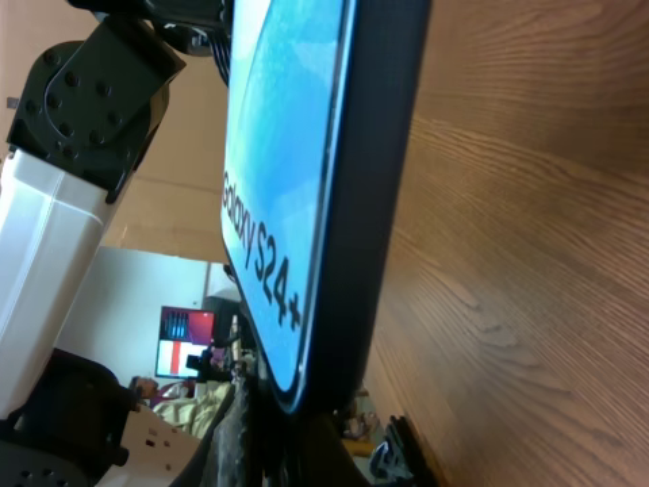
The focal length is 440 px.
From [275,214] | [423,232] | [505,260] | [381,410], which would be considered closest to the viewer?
[275,214]

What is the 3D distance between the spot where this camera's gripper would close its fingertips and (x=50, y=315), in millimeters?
220

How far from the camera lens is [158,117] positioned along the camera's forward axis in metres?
0.247

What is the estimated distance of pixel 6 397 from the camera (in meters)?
0.257

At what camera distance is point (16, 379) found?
0.840 feet

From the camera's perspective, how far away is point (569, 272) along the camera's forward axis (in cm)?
36.1

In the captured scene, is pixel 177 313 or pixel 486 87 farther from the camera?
pixel 177 313

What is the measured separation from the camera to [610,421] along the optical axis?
31.2 centimetres

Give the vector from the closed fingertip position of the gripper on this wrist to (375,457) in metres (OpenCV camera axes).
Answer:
(0.072, 0.239, 0.471)

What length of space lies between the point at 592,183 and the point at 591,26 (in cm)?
13.4

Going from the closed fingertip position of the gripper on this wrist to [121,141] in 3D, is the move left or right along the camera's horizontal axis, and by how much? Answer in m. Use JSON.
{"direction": "left", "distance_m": 0.096}

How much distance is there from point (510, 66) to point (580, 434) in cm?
35.0

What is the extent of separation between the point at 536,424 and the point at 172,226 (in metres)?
0.677

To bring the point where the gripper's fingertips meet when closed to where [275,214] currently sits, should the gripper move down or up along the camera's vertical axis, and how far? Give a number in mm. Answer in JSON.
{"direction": "up", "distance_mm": 38}

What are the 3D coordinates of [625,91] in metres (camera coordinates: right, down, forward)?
(0.218, -0.111, 0.337)

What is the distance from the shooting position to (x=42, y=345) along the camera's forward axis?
10.06 inches

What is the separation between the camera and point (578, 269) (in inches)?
13.94

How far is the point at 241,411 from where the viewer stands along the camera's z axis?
73 mm

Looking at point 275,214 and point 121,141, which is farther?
point 121,141

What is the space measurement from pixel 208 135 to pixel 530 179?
1.890 feet

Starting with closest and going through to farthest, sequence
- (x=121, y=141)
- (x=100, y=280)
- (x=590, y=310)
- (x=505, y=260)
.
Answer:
(x=121, y=141) < (x=590, y=310) < (x=505, y=260) < (x=100, y=280)

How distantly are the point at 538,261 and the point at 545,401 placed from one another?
0.114 meters

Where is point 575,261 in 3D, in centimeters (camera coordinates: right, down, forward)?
(19.4, 1.4, 35.8)

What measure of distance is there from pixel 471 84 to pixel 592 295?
30.2cm

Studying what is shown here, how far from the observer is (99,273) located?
10.437ft

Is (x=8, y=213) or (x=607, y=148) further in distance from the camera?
(x=607, y=148)

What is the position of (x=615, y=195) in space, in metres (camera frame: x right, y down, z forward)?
(0.208, -0.035, 0.332)
